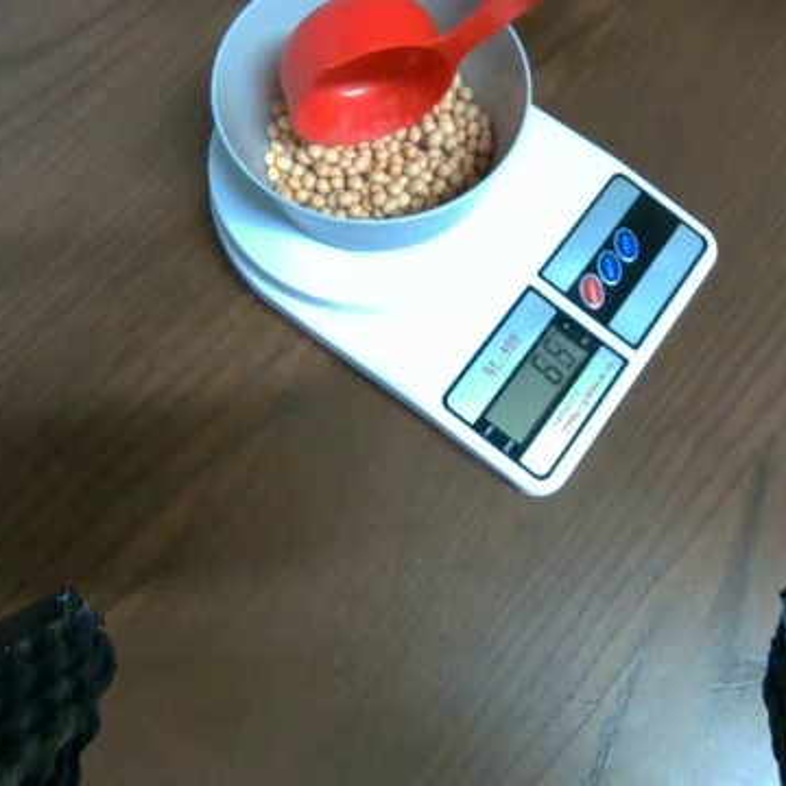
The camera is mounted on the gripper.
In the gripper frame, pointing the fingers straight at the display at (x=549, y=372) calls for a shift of 0.046 meters to the right and 0.055 meters down.
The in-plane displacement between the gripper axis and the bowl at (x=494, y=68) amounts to 0.021 meters to the right and 0.064 meters up.
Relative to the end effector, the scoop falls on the left.
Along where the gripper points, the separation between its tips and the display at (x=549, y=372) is 0.210 meters.
